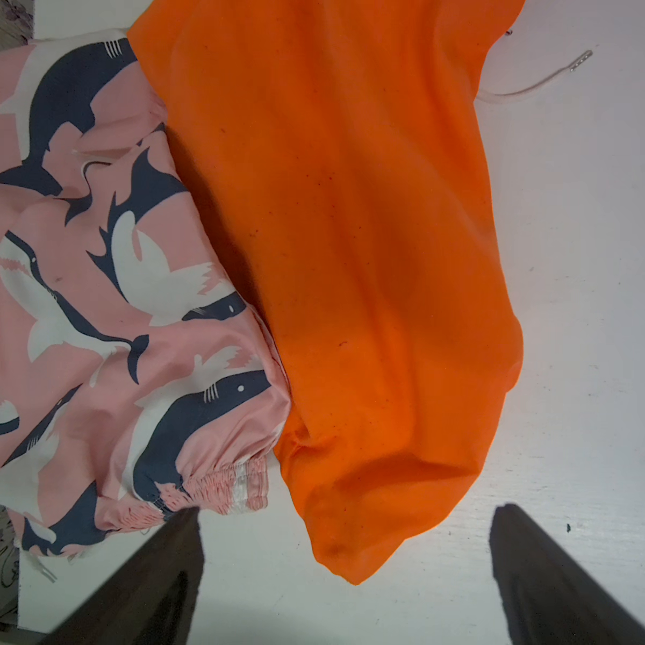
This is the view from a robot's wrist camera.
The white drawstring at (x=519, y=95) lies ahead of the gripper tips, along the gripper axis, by 21.4cm.
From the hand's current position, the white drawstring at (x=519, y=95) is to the right.
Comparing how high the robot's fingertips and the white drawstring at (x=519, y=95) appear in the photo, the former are lower.
